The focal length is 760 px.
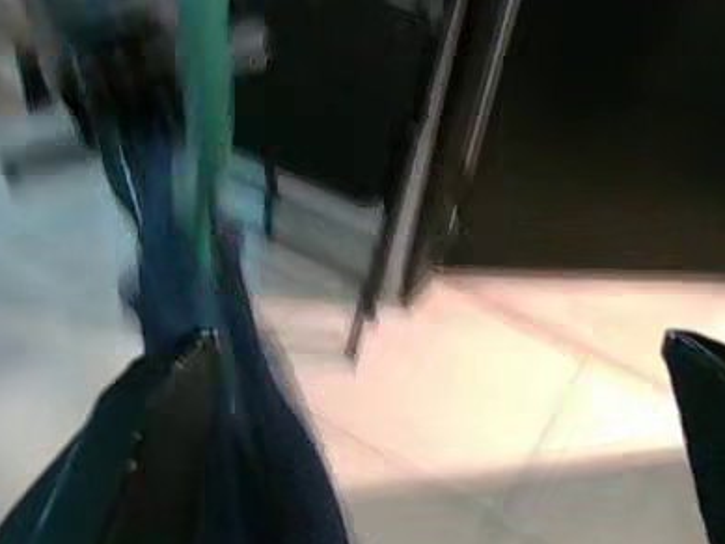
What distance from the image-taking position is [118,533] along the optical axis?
0.236ft

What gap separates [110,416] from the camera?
84mm

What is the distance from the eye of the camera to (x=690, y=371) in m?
0.103

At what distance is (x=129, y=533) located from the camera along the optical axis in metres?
0.074

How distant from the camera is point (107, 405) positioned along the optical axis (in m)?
0.089
